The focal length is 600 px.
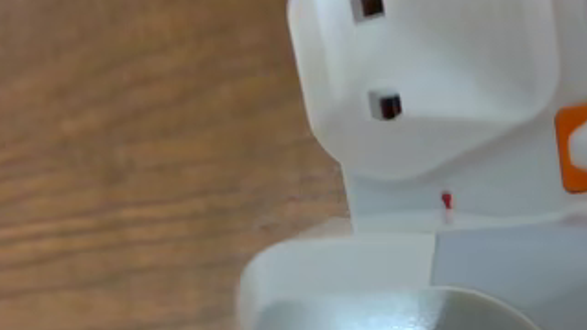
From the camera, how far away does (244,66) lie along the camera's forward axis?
6.33 inches

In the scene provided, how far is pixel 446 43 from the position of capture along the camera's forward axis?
0.106m

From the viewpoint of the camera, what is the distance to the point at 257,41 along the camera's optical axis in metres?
0.158

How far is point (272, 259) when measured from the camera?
10.0 centimetres

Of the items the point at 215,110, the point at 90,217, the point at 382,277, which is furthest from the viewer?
the point at 90,217

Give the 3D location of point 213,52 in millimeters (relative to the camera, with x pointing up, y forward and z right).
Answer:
(29, 164, -21)

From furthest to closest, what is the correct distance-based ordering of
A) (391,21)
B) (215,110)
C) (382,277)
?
(215,110)
(391,21)
(382,277)

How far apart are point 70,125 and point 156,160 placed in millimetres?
32

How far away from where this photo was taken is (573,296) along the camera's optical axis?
78 millimetres

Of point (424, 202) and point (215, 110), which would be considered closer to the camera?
point (424, 202)

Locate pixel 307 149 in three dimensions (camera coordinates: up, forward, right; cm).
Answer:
(0.4, 15.6, 0.4)

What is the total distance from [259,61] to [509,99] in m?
0.074

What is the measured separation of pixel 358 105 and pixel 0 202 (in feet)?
0.481

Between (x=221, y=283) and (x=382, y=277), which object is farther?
(x=221, y=283)

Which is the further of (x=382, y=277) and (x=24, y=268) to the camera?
(x=24, y=268)

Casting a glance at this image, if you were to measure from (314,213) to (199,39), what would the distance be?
0.056m

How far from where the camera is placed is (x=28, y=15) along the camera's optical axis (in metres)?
0.191

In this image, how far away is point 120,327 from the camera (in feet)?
0.635

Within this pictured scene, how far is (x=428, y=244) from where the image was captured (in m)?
0.087

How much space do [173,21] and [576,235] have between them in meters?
0.123

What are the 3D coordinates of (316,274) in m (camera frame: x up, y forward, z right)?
(-0.017, 0.094, 0.004)

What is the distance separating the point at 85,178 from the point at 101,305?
0.136 ft

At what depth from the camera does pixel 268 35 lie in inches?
6.17
